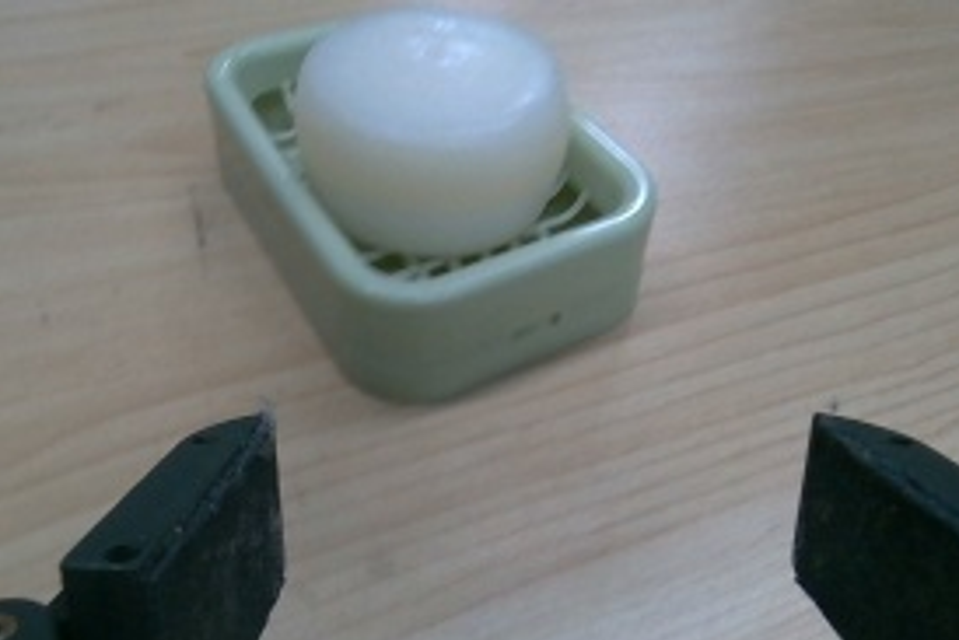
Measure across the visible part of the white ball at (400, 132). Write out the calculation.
True span ~ 6.3 cm
Endpoints: (299, 132), (568, 132)
Span in pixels = 568 - 299 = 269 px
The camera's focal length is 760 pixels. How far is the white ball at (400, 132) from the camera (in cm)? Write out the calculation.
Depth = focal length * true span / span in pixels = 760 * 6.3 / 269 = 17.8 cm
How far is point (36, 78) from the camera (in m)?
0.26
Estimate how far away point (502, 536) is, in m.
0.16
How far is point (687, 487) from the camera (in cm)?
17.2
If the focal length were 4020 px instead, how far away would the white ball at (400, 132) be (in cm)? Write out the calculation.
Depth = focal length * true span / span in pixels = 4020 * 6.3 / 269 = 94.1 cm
